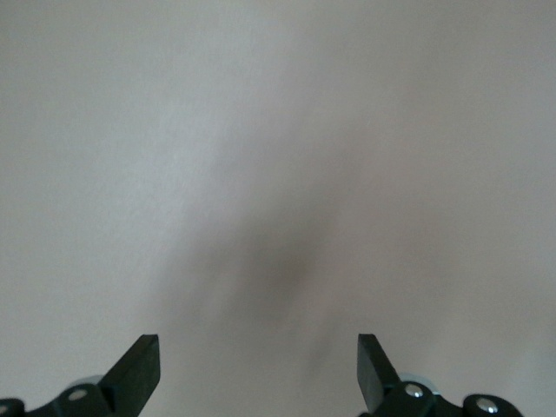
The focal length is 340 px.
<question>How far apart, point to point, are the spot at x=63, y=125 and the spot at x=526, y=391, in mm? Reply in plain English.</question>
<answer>From the spot at x=63, y=125 to the spot at x=526, y=391 it is 549 mm.</answer>
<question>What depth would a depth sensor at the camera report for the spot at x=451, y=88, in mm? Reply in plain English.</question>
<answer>Measured from the camera, the spot at x=451, y=88 is 340 mm away.</answer>
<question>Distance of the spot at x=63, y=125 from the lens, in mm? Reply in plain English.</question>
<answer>The z-distance from the camera to the spot at x=63, y=125 is 271 mm.</answer>
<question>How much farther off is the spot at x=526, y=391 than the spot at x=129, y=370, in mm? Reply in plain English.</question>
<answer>The difference in camera distance, the spot at x=526, y=391 minus the spot at x=129, y=370, is 266 mm.</answer>
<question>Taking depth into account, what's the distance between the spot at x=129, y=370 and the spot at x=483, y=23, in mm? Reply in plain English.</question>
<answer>The distance from the spot at x=129, y=370 to the spot at x=483, y=23 is 426 mm.</answer>
